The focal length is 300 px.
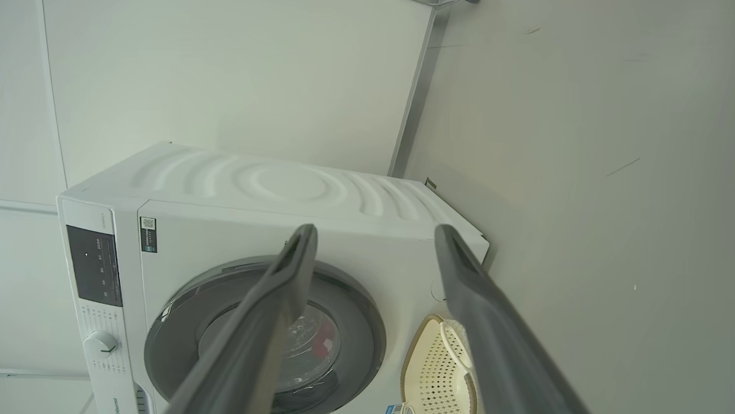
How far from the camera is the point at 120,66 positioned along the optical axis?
0.89 metres

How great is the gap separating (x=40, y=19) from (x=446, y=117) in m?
1.20

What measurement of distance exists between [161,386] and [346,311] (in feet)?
1.28

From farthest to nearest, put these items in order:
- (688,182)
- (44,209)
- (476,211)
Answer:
(44,209) > (476,211) > (688,182)

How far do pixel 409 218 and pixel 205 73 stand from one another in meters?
0.76

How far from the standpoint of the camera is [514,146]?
0.68 meters

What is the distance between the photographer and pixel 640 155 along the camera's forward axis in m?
0.43

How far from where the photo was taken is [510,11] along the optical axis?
770mm

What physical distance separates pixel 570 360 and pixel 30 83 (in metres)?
1.52

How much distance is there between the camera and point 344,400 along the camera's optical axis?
0.69 meters

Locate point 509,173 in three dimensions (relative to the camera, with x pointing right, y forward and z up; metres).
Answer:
(0.315, 0.684, 0.074)

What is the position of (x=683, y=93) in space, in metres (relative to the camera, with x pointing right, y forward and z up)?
(0.414, 0.392, 0.150)

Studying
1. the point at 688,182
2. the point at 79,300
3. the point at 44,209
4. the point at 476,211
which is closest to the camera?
the point at 688,182

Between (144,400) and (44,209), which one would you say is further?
(44,209)

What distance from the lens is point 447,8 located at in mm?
1085

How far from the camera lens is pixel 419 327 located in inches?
26.39

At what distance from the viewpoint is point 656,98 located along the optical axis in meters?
0.42

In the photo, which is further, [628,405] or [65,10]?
[65,10]

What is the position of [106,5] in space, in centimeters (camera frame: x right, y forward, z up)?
(-72.0, 83.3, 55.6)

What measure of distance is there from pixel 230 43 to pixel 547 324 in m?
1.07

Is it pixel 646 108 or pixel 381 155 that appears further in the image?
pixel 381 155

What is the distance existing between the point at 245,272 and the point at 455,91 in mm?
805

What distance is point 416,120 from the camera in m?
1.21
